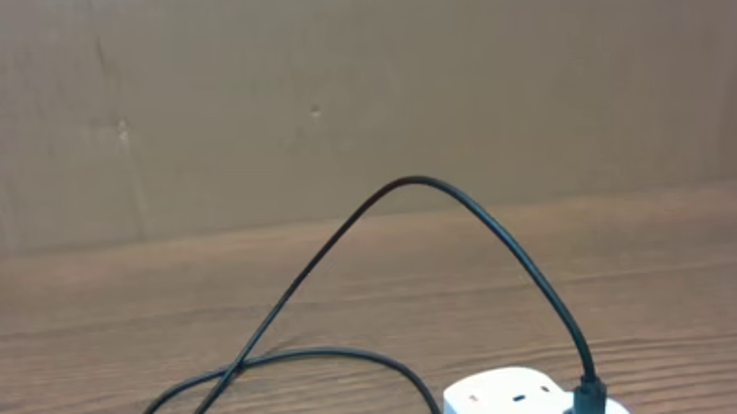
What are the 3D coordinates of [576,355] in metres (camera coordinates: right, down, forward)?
(0.138, 0.100, 0.404)

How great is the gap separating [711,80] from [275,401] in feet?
1.788

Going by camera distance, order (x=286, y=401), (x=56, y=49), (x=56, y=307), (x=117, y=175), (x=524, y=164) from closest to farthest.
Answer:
1. (x=286, y=401)
2. (x=56, y=307)
3. (x=56, y=49)
4. (x=117, y=175)
5. (x=524, y=164)

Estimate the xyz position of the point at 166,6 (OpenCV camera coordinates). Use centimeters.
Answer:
(-18.8, -18.5, 55.8)

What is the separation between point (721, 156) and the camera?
2.199 feet

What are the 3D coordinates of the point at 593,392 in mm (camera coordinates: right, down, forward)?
(96, 80, 257)

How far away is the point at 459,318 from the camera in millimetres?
456

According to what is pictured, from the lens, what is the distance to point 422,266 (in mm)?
535

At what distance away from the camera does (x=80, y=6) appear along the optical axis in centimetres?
55.0

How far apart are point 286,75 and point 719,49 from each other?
42.9cm

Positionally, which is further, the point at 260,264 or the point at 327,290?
the point at 260,264

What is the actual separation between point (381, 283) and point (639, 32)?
359mm

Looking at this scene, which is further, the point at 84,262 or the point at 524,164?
the point at 524,164

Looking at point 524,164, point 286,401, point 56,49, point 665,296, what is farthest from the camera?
point 524,164

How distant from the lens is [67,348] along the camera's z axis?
1.472ft

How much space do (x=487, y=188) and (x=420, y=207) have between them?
0.075 meters

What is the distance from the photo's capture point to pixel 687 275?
49.4cm

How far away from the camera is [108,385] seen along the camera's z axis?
0.403m

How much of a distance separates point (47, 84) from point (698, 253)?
0.613m

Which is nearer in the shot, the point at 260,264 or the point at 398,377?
the point at 398,377

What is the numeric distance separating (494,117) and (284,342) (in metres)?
0.329

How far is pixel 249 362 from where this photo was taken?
16.34 inches

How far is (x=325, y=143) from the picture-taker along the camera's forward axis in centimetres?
61.8
